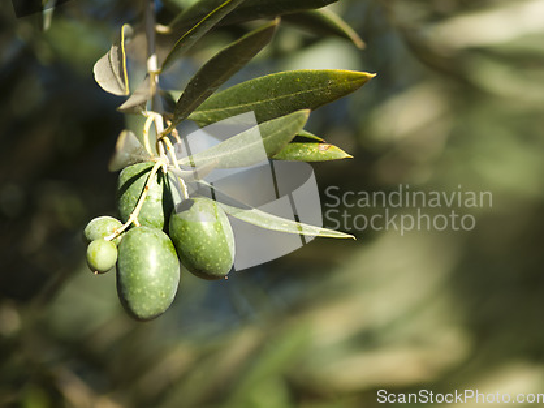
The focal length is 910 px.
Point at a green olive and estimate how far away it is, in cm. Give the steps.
Position in the image: (147, 273)
Edge pixels: (147, 227), (147, 320)
Span in the image = 320 - 227 = 93 px
True span ≈ 2.3 cm
Depth = focal length · true span / span in the image = 910 · 2.3 / 93 = 22.5 cm
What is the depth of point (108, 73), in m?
0.249
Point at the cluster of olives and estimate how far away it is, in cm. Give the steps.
Position in the image: (158, 241)
Edge pixels: (87, 262), (228, 222)
Span in the image = √((228 - 87)² + (262 - 222)²) = 147 px
True span ≈ 3.6 cm
Depth = focal length · true span / span in the image = 910 · 3.6 / 147 = 22.3 cm
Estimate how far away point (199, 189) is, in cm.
24.5
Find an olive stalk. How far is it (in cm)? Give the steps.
Position in the image: (139, 201)
Edge pixels: (109, 240), (164, 157)
Span in the image = √((164 - 109)² + (240 - 157)²) = 100 px
True span ≈ 2.5 cm
Depth = focal length · true span / span in the image = 910 · 2.5 / 100 = 22.8 cm
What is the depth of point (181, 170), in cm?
23.9
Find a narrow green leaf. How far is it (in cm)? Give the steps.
Position in the image: (280, 94)
Edge pixels: (190, 115), (374, 74)
Span in the image = √((374 - 190)² + (115 - 74)²) = 189 px
True span ≈ 4.9 cm
Depth = focal length · true span / span in the image = 910 · 4.9 / 189 = 23.6 cm
